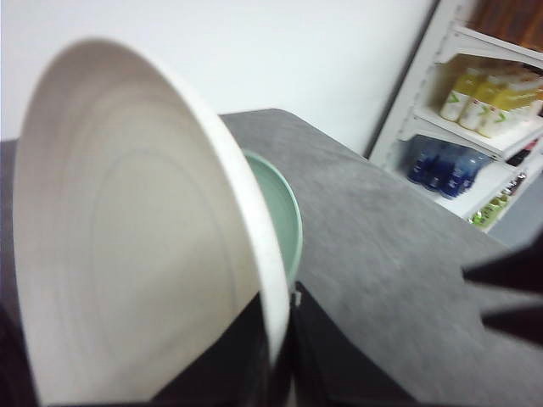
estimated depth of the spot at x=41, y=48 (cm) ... 55.6
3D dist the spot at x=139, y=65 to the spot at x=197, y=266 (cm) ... 7.7
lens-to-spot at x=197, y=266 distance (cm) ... 15.0
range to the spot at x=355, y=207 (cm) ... 72.1
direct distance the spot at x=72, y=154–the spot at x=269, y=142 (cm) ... 66.9
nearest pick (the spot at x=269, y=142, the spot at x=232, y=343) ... spot at x=232, y=343
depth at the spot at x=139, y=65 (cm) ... 13.9
